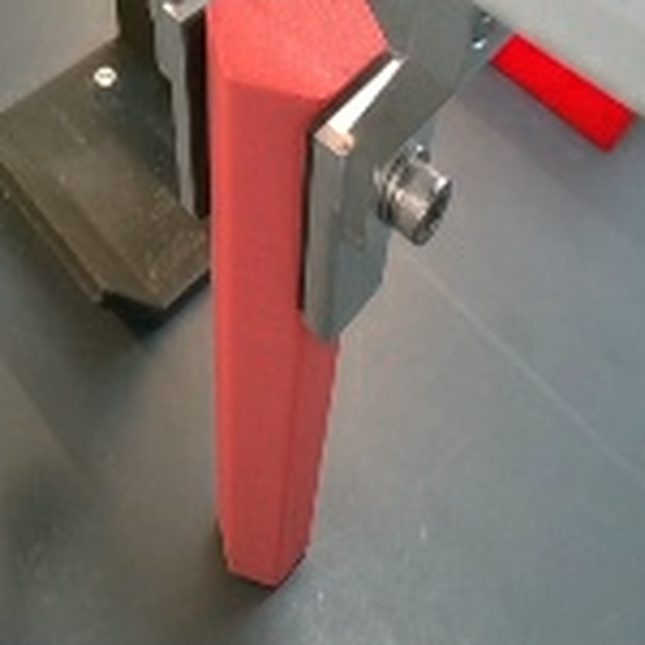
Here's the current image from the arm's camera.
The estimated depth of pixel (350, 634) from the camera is 227 mm.
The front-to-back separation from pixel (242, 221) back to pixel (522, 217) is 194 mm.
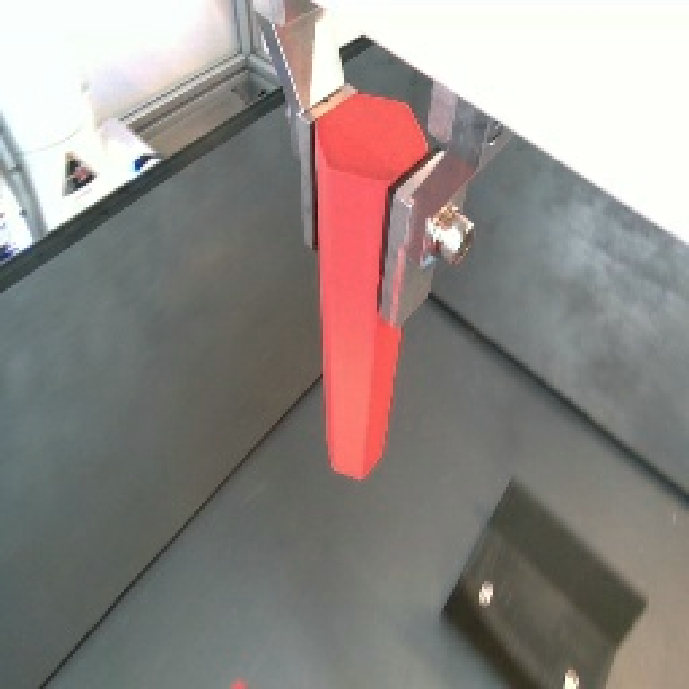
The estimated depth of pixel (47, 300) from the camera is 334 mm.
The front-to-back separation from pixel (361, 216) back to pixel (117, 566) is 233 mm.
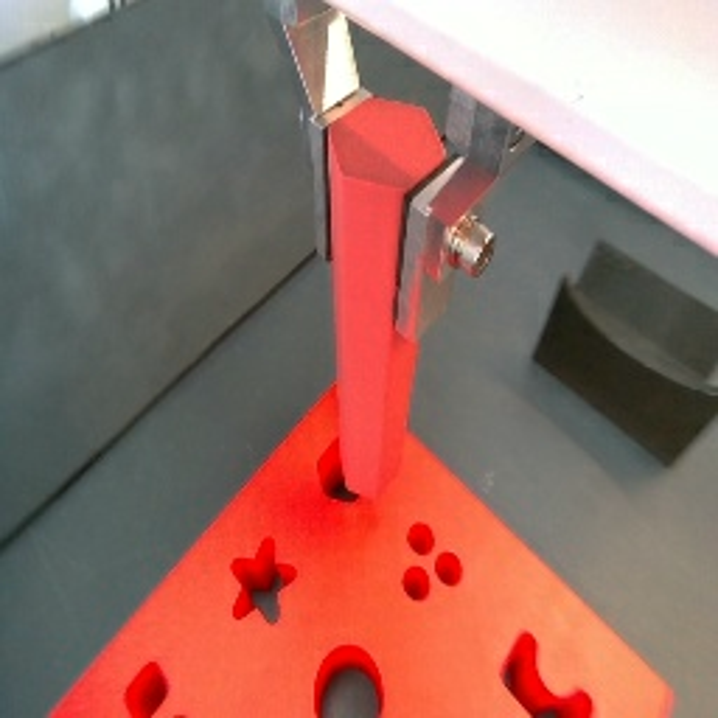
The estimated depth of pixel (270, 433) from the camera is 353 mm.
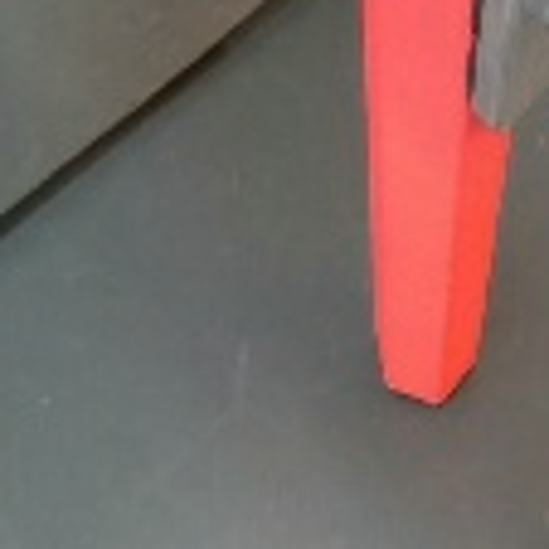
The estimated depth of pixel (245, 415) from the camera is 246 mm.
